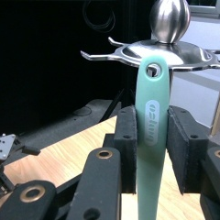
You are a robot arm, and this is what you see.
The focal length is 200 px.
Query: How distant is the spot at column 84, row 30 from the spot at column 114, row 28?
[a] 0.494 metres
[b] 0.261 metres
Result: b
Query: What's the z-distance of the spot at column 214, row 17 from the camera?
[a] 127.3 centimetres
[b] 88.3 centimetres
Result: a
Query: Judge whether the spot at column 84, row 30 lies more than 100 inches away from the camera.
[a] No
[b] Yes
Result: a
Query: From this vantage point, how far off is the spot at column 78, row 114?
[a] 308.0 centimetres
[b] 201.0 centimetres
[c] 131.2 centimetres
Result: b
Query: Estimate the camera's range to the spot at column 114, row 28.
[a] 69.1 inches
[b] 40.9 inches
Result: a
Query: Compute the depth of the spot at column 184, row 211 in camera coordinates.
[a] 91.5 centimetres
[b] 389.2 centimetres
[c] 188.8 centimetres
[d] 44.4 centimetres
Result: d
